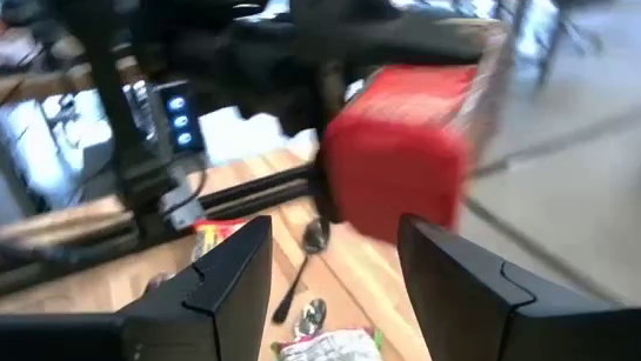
The estimated depth of pixel [58, 225] from the camera is 67.7cm.
Pixel [58, 225] and pixel [295, 9] are 71.5cm apart.
The z-distance from the camera to pixel [281, 57] is 20.4cm.
Pixel [295, 9] has a depth from the camera of 15.9cm.
